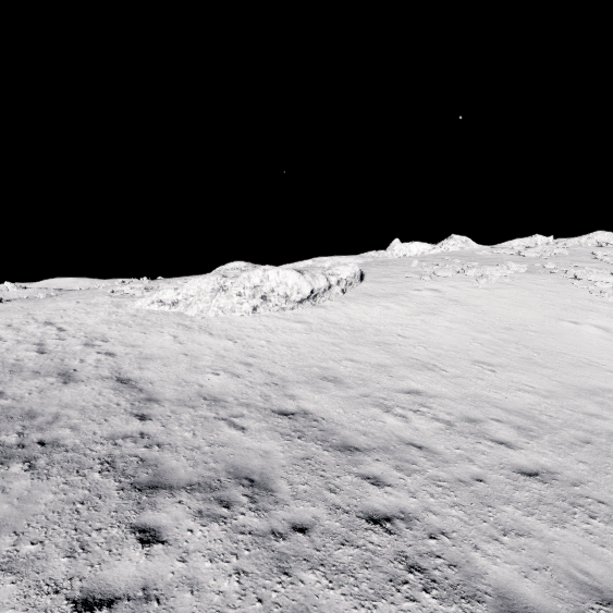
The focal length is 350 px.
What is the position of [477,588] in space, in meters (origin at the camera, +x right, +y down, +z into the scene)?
(2.36, 3.90, 4.64)

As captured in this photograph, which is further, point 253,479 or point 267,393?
point 267,393

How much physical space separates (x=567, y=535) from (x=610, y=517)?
1330mm

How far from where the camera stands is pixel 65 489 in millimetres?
5852

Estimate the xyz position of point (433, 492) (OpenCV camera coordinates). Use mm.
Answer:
(2471, 3630, 6603)

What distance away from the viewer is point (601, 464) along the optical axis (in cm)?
809

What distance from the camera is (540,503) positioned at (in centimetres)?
659

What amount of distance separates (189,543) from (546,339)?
17.5 metres

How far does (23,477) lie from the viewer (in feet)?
20.0

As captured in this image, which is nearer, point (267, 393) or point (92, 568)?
point (92, 568)

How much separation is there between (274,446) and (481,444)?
5146 millimetres

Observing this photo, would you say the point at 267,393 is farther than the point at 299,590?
Yes

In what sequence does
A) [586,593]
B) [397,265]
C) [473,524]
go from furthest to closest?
[397,265], [473,524], [586,593]

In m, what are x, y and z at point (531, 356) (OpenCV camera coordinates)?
(9.57, 2.17, 14.72)

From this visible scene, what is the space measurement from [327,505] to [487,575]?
253 cm

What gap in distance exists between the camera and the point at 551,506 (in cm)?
652

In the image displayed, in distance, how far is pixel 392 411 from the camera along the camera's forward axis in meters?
10.00

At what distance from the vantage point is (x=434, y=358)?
1434 centimetres

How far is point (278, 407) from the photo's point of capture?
9.80m

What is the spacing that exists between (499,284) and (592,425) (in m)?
16.2

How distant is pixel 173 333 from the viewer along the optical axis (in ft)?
56.0

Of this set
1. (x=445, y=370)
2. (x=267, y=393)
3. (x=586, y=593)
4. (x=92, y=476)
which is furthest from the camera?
(x=445, y=370)

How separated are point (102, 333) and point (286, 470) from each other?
14.1 meters
